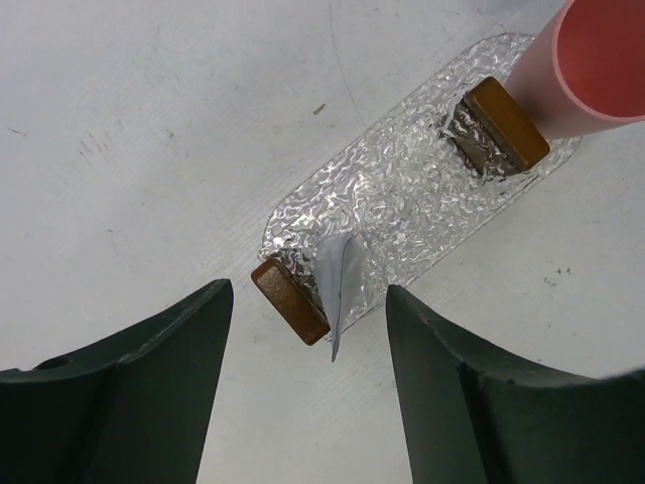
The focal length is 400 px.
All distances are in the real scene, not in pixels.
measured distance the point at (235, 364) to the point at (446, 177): 9.1 inches
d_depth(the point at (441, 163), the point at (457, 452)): 9.5 inches
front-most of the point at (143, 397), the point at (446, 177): The point at (143, 397)
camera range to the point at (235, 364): 13.1 inches
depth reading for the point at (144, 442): 3.2 inches
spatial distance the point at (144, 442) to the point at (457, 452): 2.4 inches
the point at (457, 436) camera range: 2.8 inches
